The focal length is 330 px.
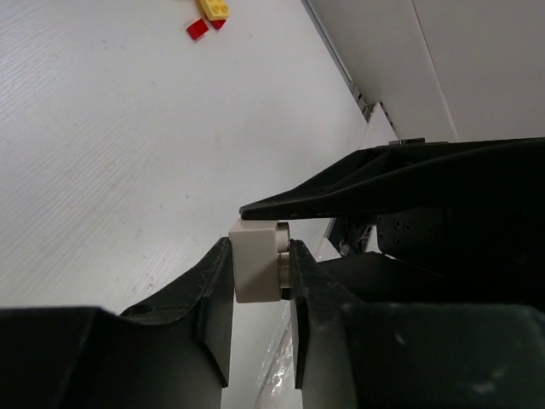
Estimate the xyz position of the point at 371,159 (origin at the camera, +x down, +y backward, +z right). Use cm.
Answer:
(-2.6, -17.5, 5.1)

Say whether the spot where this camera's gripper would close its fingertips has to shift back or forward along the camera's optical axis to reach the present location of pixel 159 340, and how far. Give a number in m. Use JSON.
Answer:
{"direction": "back", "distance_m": 0.093}

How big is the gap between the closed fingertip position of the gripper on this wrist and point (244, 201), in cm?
30.1

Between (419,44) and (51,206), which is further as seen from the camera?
(419,44)

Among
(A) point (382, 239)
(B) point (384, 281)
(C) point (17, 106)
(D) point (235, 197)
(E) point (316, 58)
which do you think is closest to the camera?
(B) point (384, 281)

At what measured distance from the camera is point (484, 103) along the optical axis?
68.4cm

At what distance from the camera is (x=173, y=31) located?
1.279 ft

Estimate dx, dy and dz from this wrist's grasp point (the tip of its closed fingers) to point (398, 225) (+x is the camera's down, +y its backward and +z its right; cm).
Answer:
(-0.8, -2.5, 7.1)

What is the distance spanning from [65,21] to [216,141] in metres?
0.189

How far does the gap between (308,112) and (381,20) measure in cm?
25.1

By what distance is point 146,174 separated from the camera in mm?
349

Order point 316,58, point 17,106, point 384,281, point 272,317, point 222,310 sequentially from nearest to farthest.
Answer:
point 222,310
point 384,281
point 17,106
point 272,317
point 316,58

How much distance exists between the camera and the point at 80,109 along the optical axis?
308 millimetres

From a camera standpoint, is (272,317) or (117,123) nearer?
(117,123)

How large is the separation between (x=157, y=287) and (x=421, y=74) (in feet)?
2.151

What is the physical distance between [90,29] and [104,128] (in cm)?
9.7

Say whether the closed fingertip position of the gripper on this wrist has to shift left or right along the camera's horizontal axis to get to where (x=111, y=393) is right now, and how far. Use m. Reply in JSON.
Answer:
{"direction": "left", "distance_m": 0.018}

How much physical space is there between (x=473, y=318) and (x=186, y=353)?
0.059 meters

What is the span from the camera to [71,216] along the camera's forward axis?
0.967ft

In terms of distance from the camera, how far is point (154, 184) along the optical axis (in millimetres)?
355

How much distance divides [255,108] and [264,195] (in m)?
0.126

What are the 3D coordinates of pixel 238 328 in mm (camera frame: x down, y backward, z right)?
(150, -418, -47)

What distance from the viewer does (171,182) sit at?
0.370 metres

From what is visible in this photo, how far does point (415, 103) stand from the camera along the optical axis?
74.0 centimetres

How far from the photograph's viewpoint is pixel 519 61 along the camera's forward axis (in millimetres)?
604

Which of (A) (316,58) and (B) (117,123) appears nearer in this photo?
(B) (117,123)

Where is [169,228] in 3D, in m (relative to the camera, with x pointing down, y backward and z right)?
(0.021, -0.363, -0.116)
